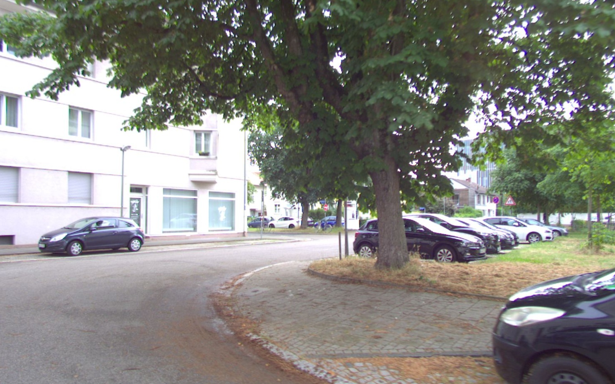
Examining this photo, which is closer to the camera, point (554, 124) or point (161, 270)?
point (554, 124)

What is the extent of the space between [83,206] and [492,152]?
17393 mm

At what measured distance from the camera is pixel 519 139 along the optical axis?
954 cm

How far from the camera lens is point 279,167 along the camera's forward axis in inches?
1409

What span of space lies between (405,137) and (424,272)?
274 centimetres

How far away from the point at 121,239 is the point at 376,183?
11551 mm

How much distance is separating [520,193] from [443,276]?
31.3m

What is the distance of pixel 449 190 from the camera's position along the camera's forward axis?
9.91 m

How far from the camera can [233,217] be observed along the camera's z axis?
2770 centimetres

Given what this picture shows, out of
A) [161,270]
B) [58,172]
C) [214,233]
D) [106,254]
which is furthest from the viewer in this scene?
[214,233]

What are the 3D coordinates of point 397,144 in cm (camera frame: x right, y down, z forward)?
(194, -98, 922)

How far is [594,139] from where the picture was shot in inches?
377

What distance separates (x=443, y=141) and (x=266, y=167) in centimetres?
2707

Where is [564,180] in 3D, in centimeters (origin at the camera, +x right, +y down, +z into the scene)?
(1529, -68, 2587)

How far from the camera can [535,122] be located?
30.0 ft

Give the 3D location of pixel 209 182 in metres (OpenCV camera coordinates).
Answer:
(-5.97, -0.57, 25.05)

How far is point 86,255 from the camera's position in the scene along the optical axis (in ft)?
51.2

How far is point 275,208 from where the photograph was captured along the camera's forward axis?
2621 inches

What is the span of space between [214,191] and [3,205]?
11566mm

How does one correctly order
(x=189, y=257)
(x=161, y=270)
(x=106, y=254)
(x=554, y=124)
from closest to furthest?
(x=554, y=124) → (x=161, y=270) → (x=189, y=257) → (x=106, y=254)

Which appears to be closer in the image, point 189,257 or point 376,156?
point 376,156

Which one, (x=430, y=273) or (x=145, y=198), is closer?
(x=430, y=273)

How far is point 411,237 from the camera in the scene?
30.7 feet
